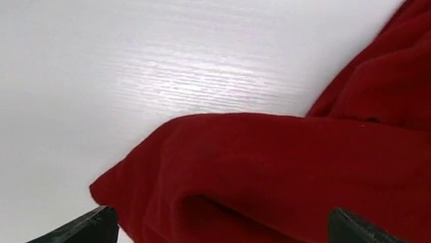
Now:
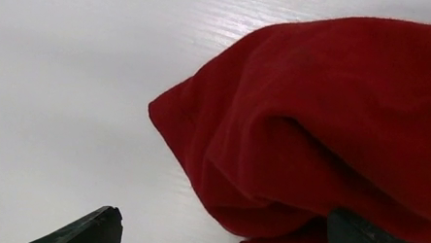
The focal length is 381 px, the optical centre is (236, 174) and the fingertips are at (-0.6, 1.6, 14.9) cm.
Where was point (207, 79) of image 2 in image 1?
[135, 162]
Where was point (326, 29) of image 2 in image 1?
[216, 123]
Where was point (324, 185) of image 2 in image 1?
[232, 231]
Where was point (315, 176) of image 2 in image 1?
[225, 226]
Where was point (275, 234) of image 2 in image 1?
out of view
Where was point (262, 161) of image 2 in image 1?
[187, 223]
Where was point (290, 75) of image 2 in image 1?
[195, 163]
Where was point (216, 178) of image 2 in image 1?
[155, 238]
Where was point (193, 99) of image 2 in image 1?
[126, 179]
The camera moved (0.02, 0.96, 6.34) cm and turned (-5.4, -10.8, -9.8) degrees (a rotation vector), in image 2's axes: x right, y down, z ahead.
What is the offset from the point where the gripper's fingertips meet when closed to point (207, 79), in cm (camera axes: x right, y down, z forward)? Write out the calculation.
Same point in image 1: (135, 162)
Lens distortion: small
Corrected for the turn = (135, 162) rotated by (5.4, 10.8, 9.8) degrees = (215, 116)
Shift in y = 116 - 79 = 37 px
Pixels from centre = 116 - 174 = -58 px
Depth = (focal length · move down - pixels from centre · move ahead) / shift = (381 · 0.96 - (-58) · 6.34) / 37 = (365.76 - (-367.72)) / 37 = 733.48 / 37 = 19.8 cm
Right of the camera = (x - centre x) · depth / focal length = (207 - 236) · 19.8 / 381 = -1.5 cm
Down from the camera = (y - centre y) · depth / focal length = (79 - 174) · 19.8 / 381 = -4.9 cm
Offset = (right, down, depth) - fingertips = (-1.5, -4.9, 19.8) - (-0.6, 1.6, 14.9) = (-0.9, -6.5, 4.9) cm
Between the fingers? no
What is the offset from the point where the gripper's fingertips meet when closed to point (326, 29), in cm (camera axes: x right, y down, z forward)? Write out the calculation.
Same point in image 1: (216, 123)
Lens distortion: small
Corrected for the turn = (216, 123) rotated by (5.4, 10.8, 9.8) degrees = (301, 89)
Shift in y = 89 - 29 = 60 px
Pixels from centre = 89 - 174 = -85 px
Depth = (focal length · move down - pixels from centre · move ahead) / shift = (381 · 0.96 - (-85) · 6.34) / 60 = (365.76 - (-538.9)) / 60 = 904.66 / 60 = 15.1 cm
Right of the camera = (x - centre x) · depth / focal length = (326 - 236) · 15.1 / 381 = 3.6 cm
Down from the camera = (y - centre y) · depth / focal length = (29 - 174) · 15.1 / 381 = -5.7 cm
Offset = (right, down, depth) - fingertips = (3.6, -5.7, 15.1) - (-0.6, 1.6, 14.9) = (4.2, -7.3, 0.2) cm
Between the fingers? no
